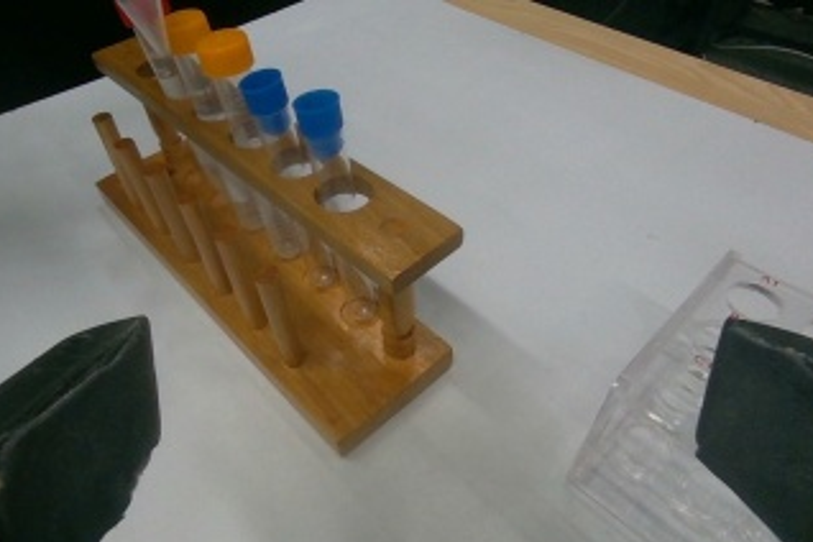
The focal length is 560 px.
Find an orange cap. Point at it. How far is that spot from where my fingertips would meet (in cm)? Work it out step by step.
Where the fingertips would meet: pixel (414, 338), depth ≈ 11.2 cm
Orange cap: pixel (226, 54), depth ≈ 21.0 cm
Ahead = object depth − fingertip depth = 21.0 − 11.2 = 9.8 cm
Right of the fingertips ≈ -6.3 cm
Down from the fingertips ≈ -10.2 cm
Total distance = √(ahead² + right² + down²) = √(9.8² + (-6.3)² + (-10.2)²) = 15.5 cm
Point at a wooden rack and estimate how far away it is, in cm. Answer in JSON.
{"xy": [348, 369], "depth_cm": 24.4}
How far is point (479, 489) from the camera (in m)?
0.221
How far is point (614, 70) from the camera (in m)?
0.425
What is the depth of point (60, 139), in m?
0.409
